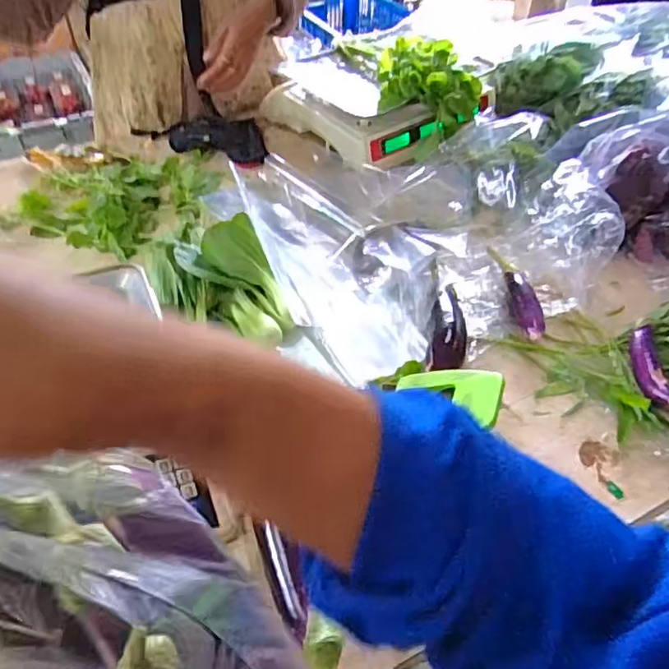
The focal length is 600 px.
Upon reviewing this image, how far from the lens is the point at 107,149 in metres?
1.08

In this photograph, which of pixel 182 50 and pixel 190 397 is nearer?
pixel 190 397

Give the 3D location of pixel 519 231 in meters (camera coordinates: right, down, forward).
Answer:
(0.279, -0.155, 0.912)

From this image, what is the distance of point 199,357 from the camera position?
15.7cm

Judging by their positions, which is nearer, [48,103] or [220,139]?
[220,139]

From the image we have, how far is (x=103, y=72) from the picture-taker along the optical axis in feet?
3.81

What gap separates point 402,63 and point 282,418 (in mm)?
984

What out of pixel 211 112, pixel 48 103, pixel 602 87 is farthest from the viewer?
pixel 48 103

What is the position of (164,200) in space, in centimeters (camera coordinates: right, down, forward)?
(-27.7, -21.9, 98.8)

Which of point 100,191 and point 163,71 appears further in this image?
point 163,71

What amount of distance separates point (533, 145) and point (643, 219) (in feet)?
0.73

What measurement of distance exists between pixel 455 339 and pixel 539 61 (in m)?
0.62

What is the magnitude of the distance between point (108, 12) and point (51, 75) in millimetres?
1660

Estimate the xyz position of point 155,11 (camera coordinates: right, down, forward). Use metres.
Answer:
(-0.308, -0.556, 1.042)

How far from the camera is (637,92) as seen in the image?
970mm

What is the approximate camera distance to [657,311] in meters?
0.82

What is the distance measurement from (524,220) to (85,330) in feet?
2.82

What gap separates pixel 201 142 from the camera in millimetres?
1078

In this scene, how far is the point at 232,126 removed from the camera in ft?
3.62

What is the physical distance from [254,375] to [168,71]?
1.10m

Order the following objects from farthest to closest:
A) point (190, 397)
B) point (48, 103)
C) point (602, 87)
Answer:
point (48, 103), point (602, 87), point (190, 397)

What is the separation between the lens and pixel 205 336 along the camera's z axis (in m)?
0.16

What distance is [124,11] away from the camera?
3.458 ft
